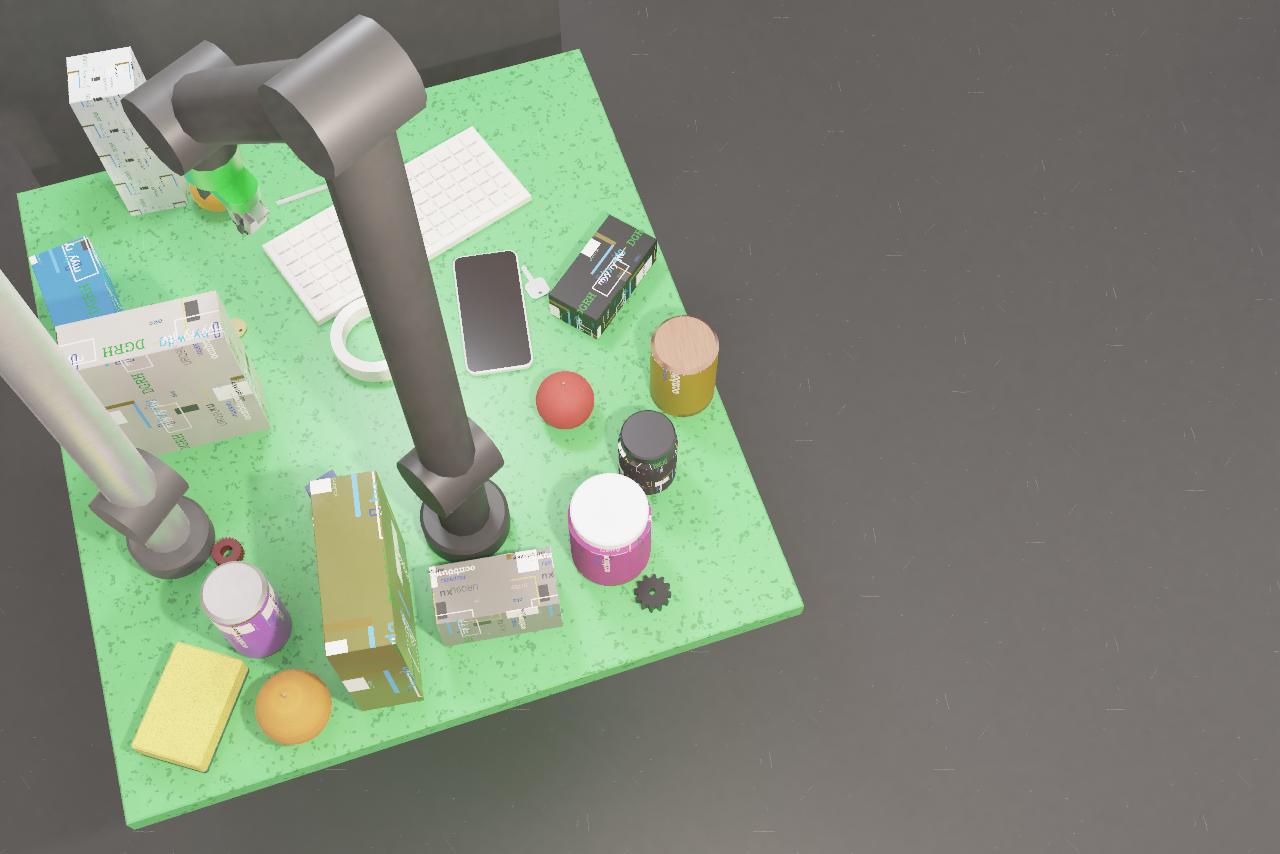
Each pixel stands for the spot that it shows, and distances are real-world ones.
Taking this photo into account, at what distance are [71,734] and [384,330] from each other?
130.8cm

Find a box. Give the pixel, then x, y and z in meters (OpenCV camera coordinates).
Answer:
(365,591), at (-0.255, 0.153, 1.331)

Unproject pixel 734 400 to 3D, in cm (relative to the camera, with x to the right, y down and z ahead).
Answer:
(15.8, -4.4, 239.7)

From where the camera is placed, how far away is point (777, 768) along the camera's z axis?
2128 millimetres

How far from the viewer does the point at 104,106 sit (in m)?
1.57

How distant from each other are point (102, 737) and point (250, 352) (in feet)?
2.66

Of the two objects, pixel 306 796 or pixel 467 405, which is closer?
pixel 467 405

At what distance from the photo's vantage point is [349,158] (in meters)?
0.91

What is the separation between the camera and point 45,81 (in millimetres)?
1800

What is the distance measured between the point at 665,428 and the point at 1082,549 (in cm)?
103.9

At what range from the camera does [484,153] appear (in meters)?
1.77

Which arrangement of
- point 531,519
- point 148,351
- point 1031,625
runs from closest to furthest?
1. point 148,351
2. point 531,519
3. point 1031,625

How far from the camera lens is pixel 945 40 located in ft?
8.98

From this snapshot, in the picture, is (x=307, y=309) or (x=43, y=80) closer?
(x=307, y=309)

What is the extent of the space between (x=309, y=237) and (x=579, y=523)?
54.0cm

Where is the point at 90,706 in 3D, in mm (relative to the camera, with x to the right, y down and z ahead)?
(-830, 422, 2166)

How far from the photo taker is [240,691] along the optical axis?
1.48 meters

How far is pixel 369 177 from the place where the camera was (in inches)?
37.84
